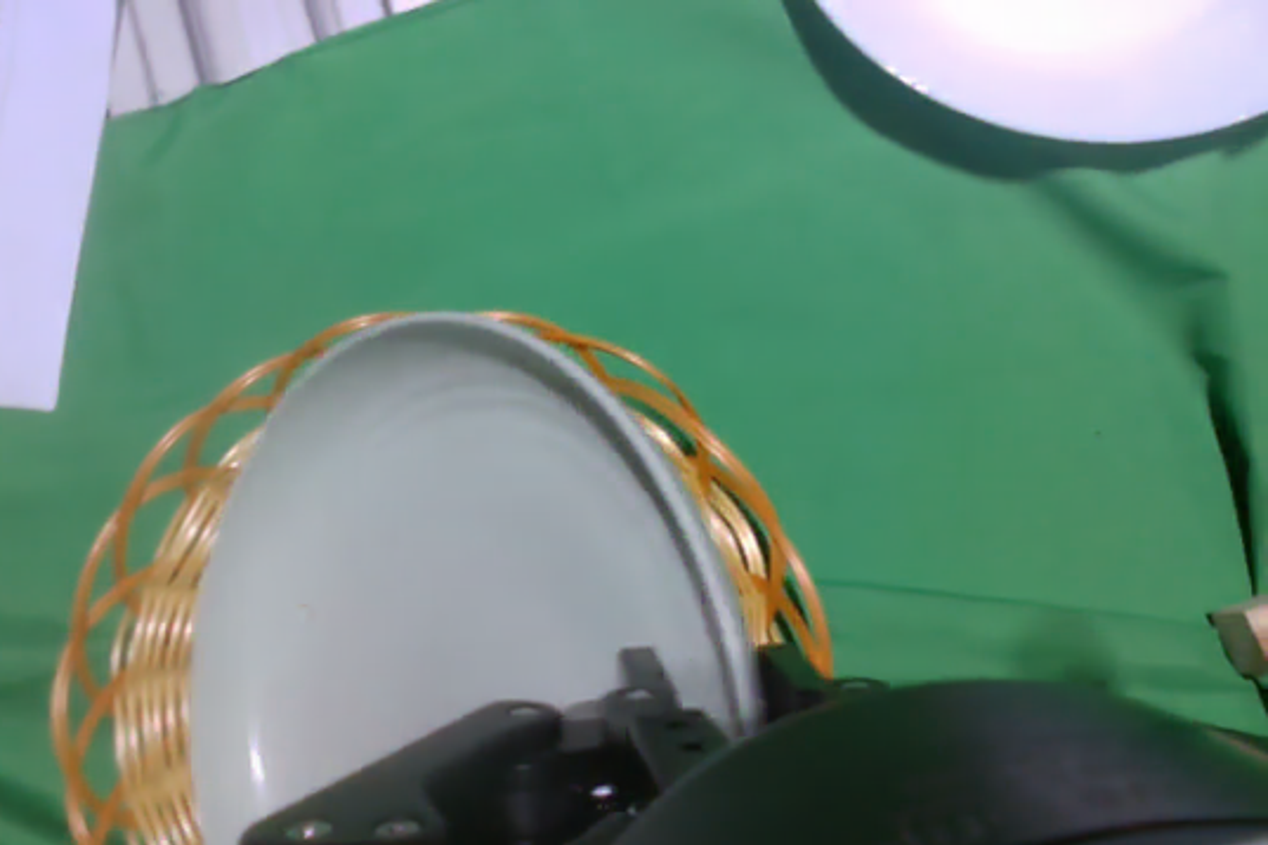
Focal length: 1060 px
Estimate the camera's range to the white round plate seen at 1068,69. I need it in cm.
34.0
